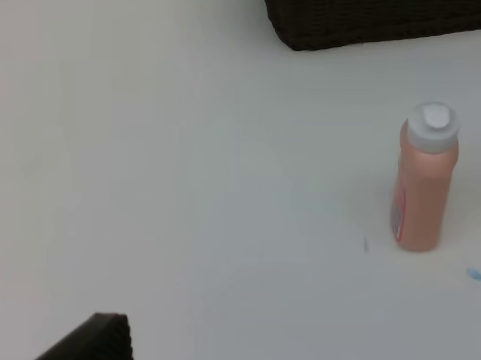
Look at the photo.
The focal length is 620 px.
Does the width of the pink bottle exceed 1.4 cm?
yes

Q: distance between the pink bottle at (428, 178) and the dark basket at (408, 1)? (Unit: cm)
20.9 cm

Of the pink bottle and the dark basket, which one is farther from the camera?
the dark basket

